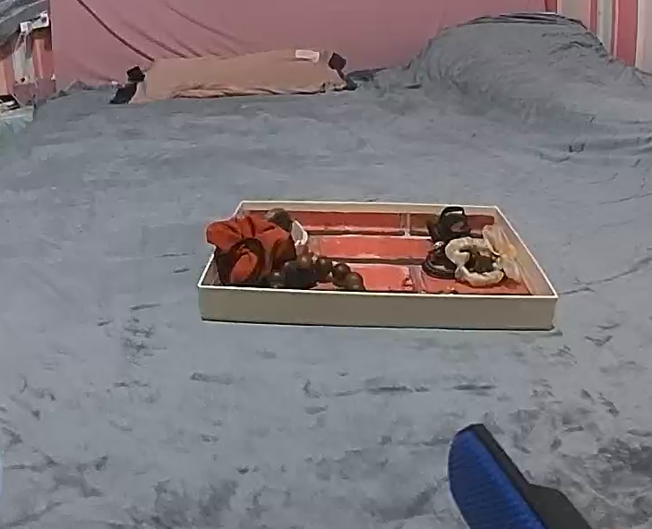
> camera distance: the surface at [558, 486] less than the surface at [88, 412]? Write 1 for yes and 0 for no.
1
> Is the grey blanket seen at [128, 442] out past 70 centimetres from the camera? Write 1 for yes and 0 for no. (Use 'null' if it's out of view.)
0
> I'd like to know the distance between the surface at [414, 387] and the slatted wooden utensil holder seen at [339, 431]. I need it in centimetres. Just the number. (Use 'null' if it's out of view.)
null
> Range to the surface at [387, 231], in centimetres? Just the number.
69.5
